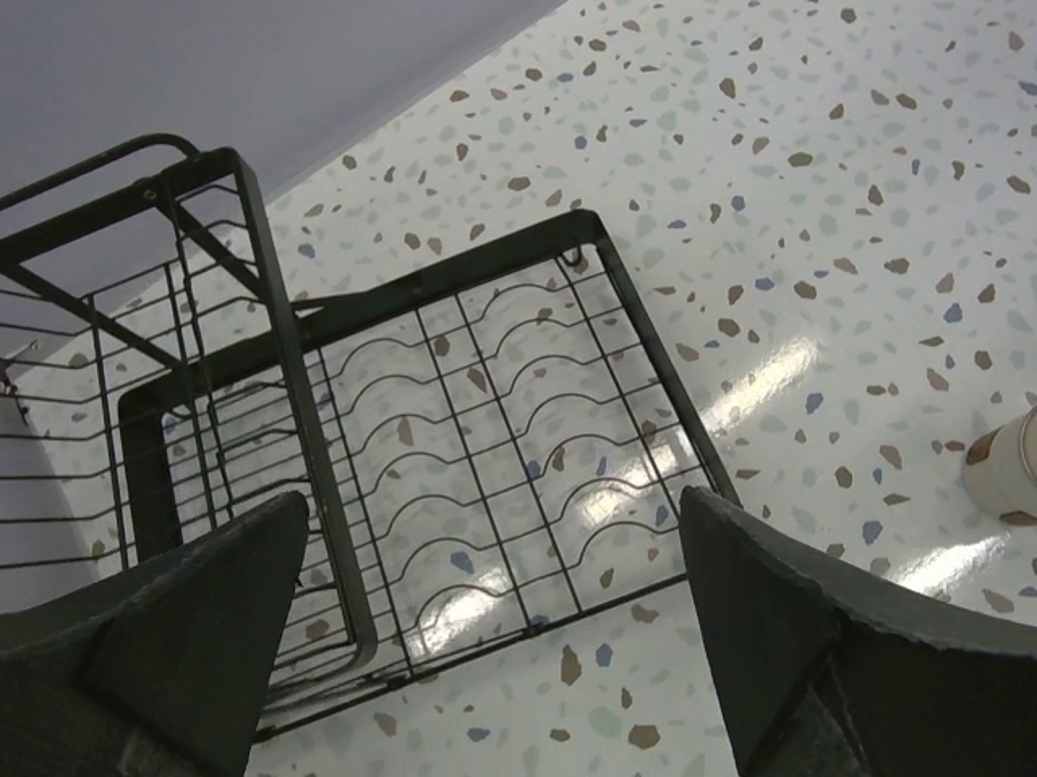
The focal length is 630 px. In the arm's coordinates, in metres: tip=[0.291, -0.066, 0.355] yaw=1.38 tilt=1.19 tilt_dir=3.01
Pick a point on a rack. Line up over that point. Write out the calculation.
Rack: at (496, 499)
Spot straight below the gripper: (587, 581)
Error right in the image ≈ -0.067 m
Error up in the image ≈ 0.061 m
Image right, in the arm's axes = (cos(yaw), sin(yaw)) = (cos(1.38), sin(1.38)) = (0.190, 0.982)
Image up, in the arm's axes = (-sin(yaw), cos(yaw)) = (-0.982, 0.190)
Move = error right * image right + error up * image up = -0.067 * (0.190, 0.982) + 0.061 * (-0.982, 0.190) = (-0.073, -0.054) m
Goal = tip + move = (0.291, -0.066) + (-0.073, -0.054) = (0.218, -0.120) m
Distance to move = sqrt((-0.073)^2 + (-0.054)^2) = 0.091 m
Lined up before the move (within 0.02 m)? 0.091 >= 0.02, so no
